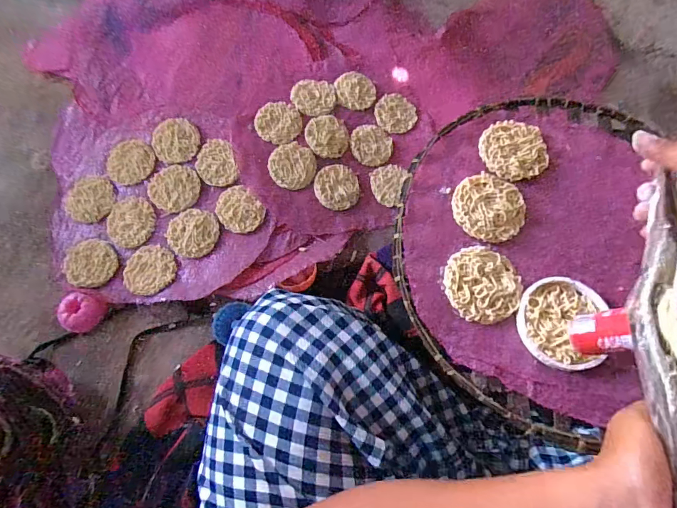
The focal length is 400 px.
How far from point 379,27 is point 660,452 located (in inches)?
30.83

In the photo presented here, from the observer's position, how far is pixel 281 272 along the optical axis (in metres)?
0.603

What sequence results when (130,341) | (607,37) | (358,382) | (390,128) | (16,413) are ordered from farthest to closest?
(607,37) > (390,128) > (130,341) > (16,413) > (358,382)

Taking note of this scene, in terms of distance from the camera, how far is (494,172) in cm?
44.4

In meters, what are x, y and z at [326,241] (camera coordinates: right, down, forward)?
(-0.018, -0.019, 0.621)

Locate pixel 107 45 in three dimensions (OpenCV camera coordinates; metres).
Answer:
(-0.405, -0.366, 0.705)

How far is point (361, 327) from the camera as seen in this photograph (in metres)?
0.421

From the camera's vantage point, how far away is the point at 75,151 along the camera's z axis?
0.661m

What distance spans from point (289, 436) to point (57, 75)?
30.17 inches

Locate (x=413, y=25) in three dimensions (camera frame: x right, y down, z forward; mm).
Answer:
(149, -454, 797)

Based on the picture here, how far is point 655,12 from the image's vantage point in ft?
2.490

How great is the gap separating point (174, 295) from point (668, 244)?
57.4 cm

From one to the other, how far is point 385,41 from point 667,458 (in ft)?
2.490

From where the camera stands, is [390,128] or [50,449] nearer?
[50,449]

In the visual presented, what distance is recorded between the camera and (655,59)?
806 mm

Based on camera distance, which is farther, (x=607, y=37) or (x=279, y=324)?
(x=607, y=37)

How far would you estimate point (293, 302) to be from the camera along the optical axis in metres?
0.415

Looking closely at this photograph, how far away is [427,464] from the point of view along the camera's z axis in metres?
0.399

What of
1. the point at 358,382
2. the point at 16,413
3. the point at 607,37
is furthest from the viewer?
the point at 607,37

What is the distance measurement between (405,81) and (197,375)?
62.2cm

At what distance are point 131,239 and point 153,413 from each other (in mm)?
258

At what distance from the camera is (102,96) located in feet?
2.217
